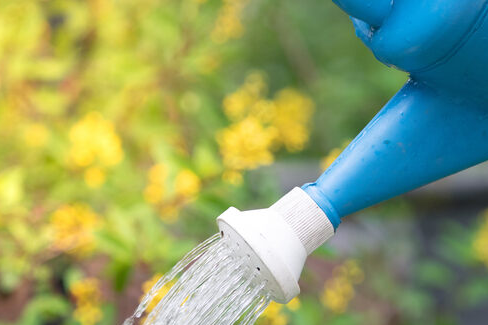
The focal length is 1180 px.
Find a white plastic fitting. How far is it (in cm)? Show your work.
Pixel: (278, 239)
Edges: (232, 250), (332, 226)
Size in the image = sqrt((332 - 232)^2 + (250 - 226)^2) = 103 px
Physical size: about 5.8 cm
Distance from the camera = focal length * physical size / size in the image = 1180 * 5.8 / 103 = 66.4 cm
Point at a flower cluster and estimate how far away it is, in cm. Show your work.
Pixel: (262, 125)
Edges: (222, 156), (302, 94)
Size in the image = sqrt((302 - 222)^2 + (156 - 94)^2) = 101 px
Physical size: about 9.5 cm
Distance from the camera = focal length * physical size / size in the image = 1180 * 9.5 / 101 = 111.0 cm
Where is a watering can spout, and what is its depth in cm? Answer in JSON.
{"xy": [417, 147], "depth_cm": 66.5}
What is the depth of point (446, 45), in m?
0.616
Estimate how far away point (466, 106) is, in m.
0.658
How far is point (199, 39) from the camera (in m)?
1.228
